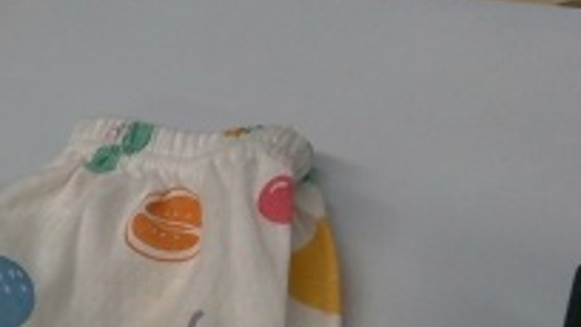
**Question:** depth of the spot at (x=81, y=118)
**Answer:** ~27 centimeters

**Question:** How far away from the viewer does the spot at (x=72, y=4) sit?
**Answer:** ~34 centimeters

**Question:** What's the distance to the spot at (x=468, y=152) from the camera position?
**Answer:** ~21 centimeters

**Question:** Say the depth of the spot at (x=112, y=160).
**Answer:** ~20 centimeters

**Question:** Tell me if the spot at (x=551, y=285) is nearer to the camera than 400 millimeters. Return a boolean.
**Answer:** true

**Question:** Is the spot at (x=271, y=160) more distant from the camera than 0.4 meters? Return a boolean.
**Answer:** false

